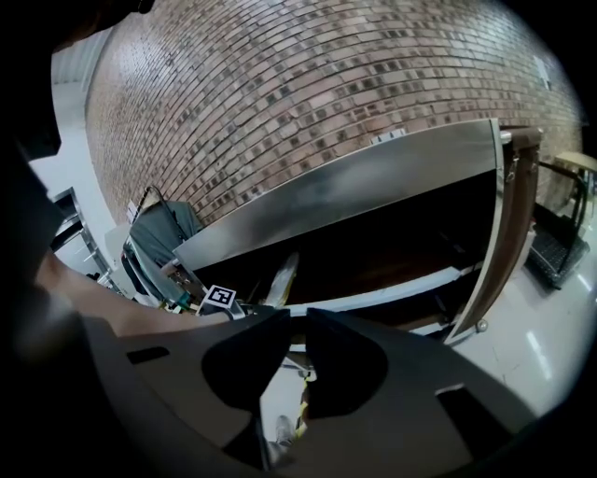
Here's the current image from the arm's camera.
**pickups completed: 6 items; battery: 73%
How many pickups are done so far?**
6 items have been picked up so far.

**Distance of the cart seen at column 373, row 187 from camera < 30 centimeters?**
Yes

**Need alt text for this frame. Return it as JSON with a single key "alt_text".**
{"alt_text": "Fisheye view from a gripper facing a metal-framed unit with a dark interior, in front of a brick-patterned wall."}

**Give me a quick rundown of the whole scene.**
A fisheye camera looks past dark gripper fingers at a unit with a wide metallic panel and a dark, open interior. A brick-patterned wall fills the background, with a grey cloth-like item on the left and a dark wheeled-looking frame on the right. The floor is pale and shiny.

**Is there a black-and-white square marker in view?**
Yes, there's one left of the gripper fingers.

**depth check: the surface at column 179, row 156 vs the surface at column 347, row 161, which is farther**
The surface at column 179, row 156, it's more distant.

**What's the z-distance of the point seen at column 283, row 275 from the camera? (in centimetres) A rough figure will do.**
I'd estimate 49 centimeters.

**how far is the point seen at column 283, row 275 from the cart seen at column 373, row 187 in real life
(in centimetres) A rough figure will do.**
About 42 centimeters.

